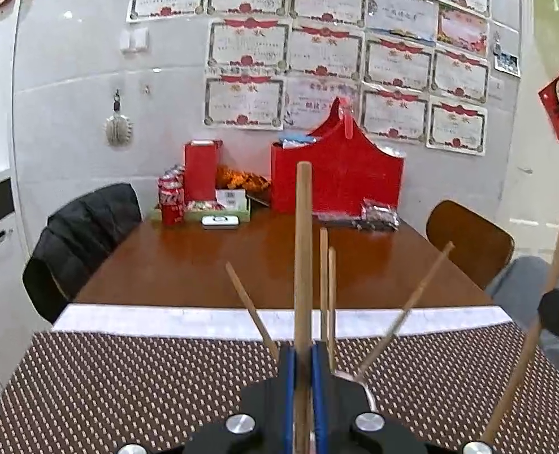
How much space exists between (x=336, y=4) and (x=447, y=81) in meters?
0.508

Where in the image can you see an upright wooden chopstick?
[303,240]

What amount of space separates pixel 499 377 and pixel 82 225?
907mm

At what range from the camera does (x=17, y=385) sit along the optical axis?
328 mm

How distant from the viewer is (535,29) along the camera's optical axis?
111.9 centimetres

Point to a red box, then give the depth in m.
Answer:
(340,172), 1.037 m

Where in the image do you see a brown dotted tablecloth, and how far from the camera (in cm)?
(114, 398), 34.7 cm

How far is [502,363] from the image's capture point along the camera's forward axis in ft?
1.406

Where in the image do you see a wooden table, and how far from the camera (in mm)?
(210,268), 690 mm

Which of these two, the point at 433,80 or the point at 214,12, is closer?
the point at 214,12

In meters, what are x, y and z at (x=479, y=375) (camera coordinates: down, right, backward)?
(0.209, 0.291, -0.409)

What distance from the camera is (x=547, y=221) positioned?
148.3cm

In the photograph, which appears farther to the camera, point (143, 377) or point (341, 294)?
point (341, 294)

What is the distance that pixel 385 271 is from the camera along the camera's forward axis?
723 mm

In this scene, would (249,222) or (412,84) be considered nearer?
(249,222)

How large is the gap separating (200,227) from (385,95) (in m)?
0.798

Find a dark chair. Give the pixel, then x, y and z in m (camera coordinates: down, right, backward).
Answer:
(86, 234), at (0.006, -0.471, -0.753)

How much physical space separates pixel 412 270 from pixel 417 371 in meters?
0.341

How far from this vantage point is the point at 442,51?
110.0 centimetres

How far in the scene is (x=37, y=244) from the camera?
61.8 centimetres

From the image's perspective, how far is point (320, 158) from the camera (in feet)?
3.349

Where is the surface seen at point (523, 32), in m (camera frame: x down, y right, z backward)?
(-0.896, 1.028, -1.060)
